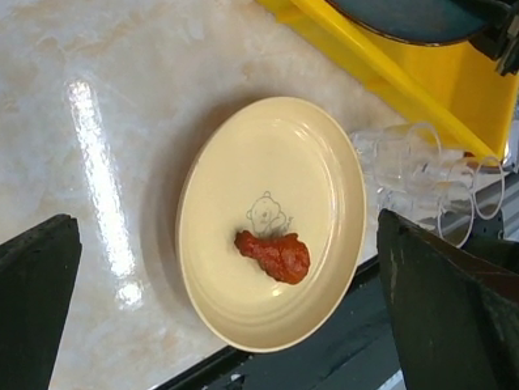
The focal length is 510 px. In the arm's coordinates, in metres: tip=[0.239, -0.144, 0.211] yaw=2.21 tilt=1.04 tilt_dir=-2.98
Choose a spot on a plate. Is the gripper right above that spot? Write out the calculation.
Plate: pixel (277, 172)
Going straight down, the gripper lands at: (28, 194)
Error right in the picture ~ 0.200 m
Error up in the picture ~ 0.011 m
Picture right, in the arm's axes = (cos(yaw), sin(yaw)) = (cos(2.21), sin(2.21)) = (-0.597, 0.803)
Picture up, in the arm's axes = (-sin(yaw), cos(yaw)) = (-0.803, -0.597)
Move = error right * picture right + error up * picture up = 0.200 * (-0.597, 0.803) + 0.011 * (-0.803, -0.597) = (-0.128, 0.154) m
Goal = tip + move = (0.239, -0.144) + (-0.128, 0.154) = (0.111, 0.010) m
Length of the move = sqrt((-0.128)**2 + 0.154**2) = 0.200 m
Lined up (within 0.02 m)? 0.200 >= 0.02, so no
